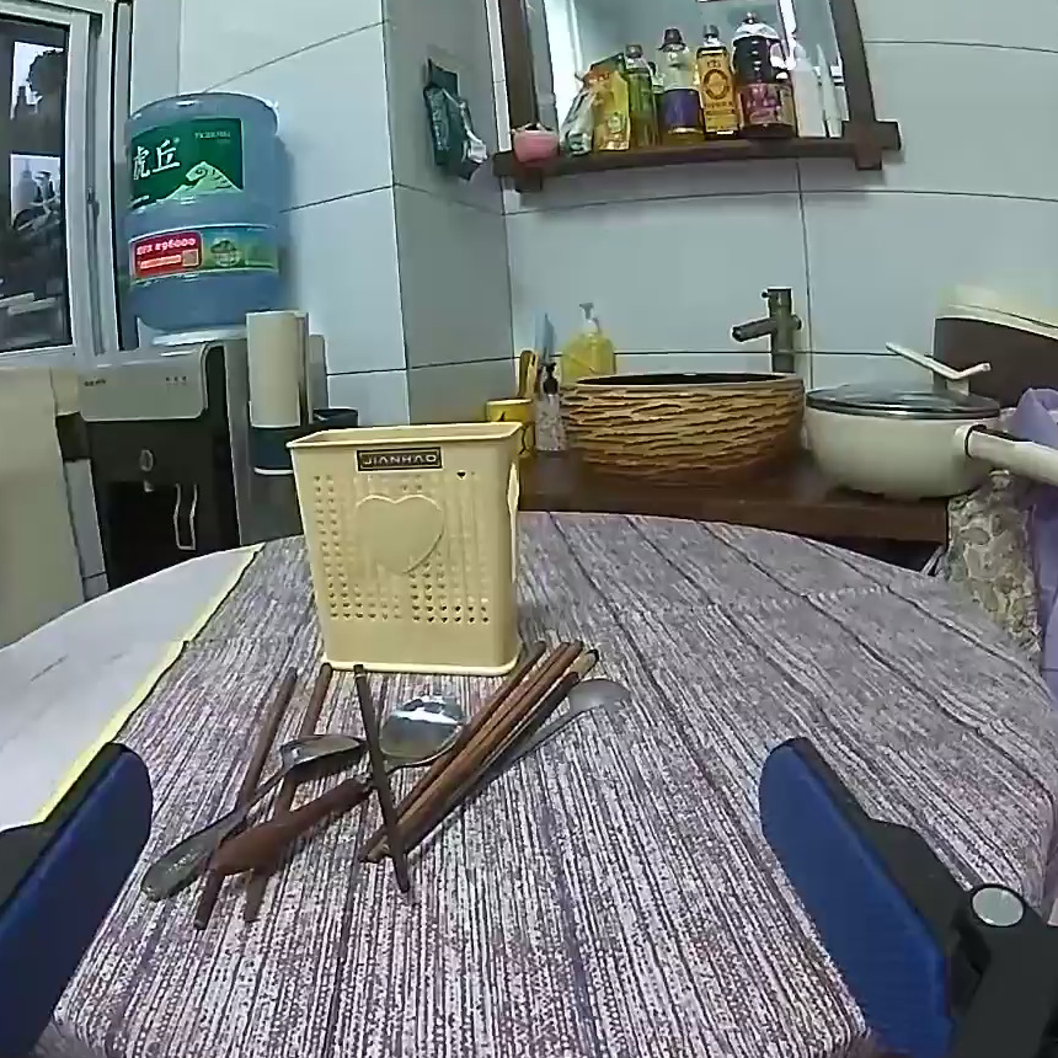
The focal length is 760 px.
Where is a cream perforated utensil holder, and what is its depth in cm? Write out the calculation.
Location: (406, 511)
Edges: (405, 426), (405, 669)
Size in pixels = 669 - 426 = 243 px
Physical size ≈ 16.1 cm
Depth = focal length × physical size / size in pixels = 760 × 16.1 / 243 = 50.4 cm
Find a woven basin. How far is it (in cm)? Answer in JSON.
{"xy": [667, 427], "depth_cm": 97.9}
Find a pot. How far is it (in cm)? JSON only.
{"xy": [892, 444], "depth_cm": 80.4}
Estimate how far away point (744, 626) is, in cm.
52.3
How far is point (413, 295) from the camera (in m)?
1.193
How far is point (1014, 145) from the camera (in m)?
0.938
